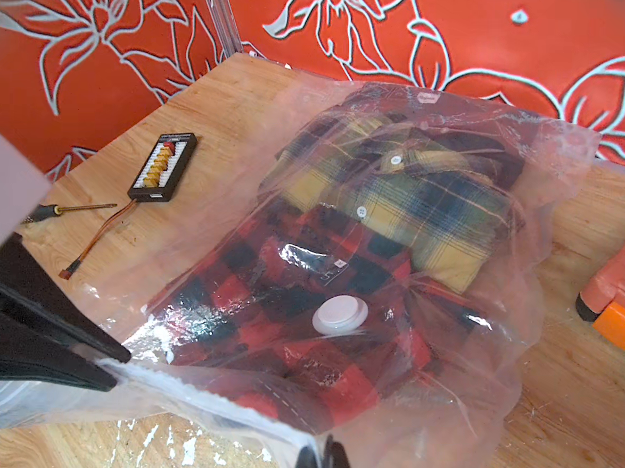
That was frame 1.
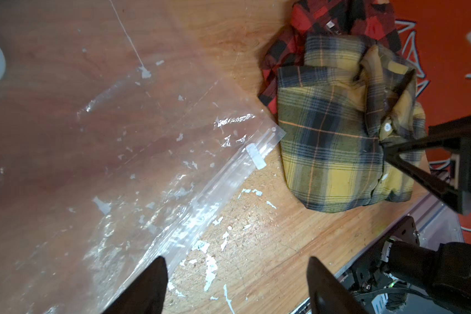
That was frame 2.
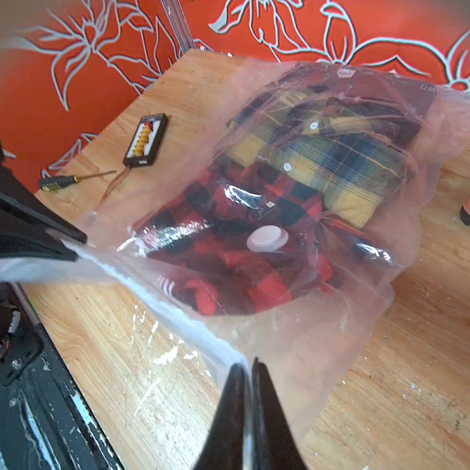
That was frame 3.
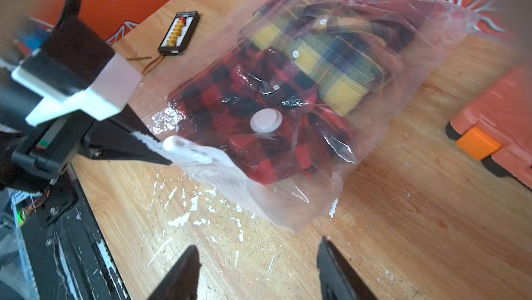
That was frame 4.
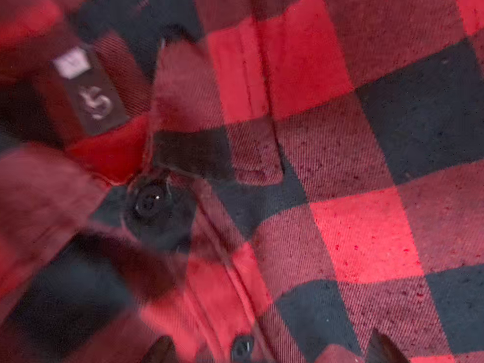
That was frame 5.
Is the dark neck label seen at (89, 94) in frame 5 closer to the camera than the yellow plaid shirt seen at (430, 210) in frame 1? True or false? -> True.
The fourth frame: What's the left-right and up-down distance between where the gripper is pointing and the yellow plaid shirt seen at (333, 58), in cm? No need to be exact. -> 12 cm right, then 3 cm up.
